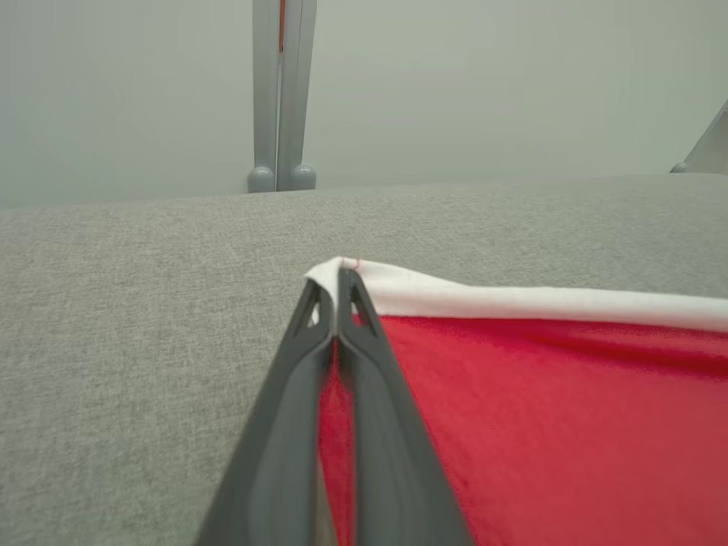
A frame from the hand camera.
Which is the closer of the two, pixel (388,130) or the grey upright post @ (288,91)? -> grey upright post @ (288,91)
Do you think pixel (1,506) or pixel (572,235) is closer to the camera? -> pixel (1,506)
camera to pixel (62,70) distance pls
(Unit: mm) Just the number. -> 363
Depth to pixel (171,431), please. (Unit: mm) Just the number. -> 112
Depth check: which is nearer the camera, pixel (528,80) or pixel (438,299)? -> pixel (438,299)
